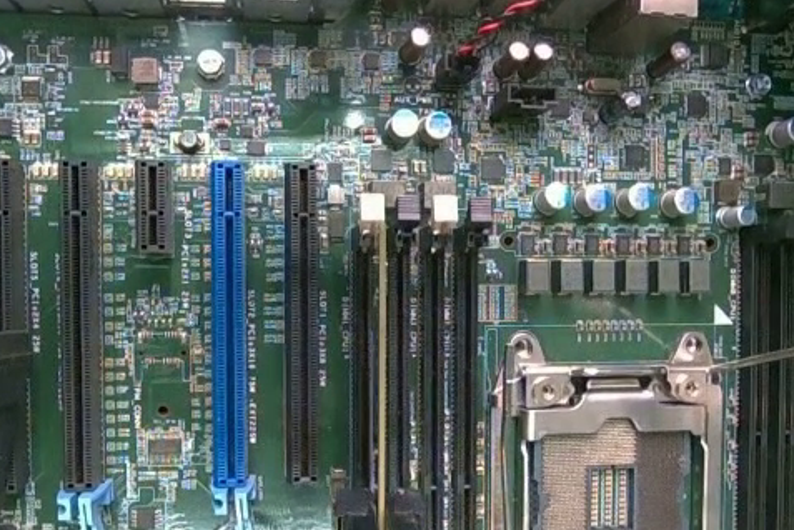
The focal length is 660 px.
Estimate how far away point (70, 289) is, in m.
0.184
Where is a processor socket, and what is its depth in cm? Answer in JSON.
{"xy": [611, 477], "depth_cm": 20.5}
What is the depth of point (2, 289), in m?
0.178
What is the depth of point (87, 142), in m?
0.187
